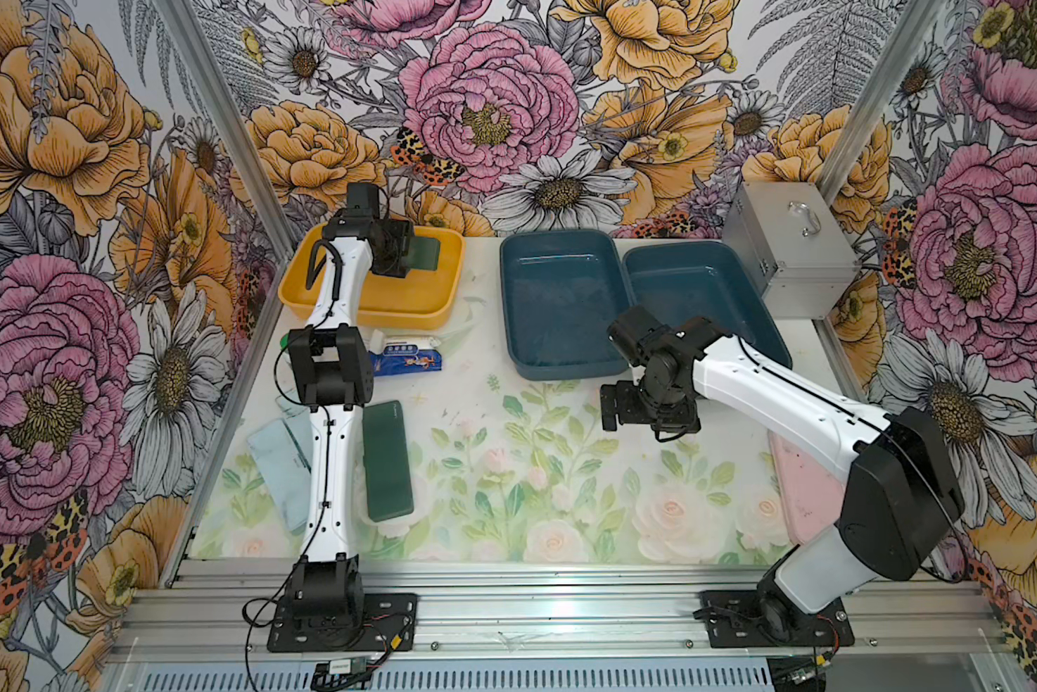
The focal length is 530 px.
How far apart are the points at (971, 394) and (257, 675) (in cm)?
109.2
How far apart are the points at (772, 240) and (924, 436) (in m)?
0.638
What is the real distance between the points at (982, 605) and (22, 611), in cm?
125.8
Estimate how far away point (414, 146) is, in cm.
108.1
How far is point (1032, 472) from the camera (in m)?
0.706
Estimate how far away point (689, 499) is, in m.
0.869
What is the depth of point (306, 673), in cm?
71.8
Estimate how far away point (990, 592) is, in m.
0.770
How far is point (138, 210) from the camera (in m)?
0.787
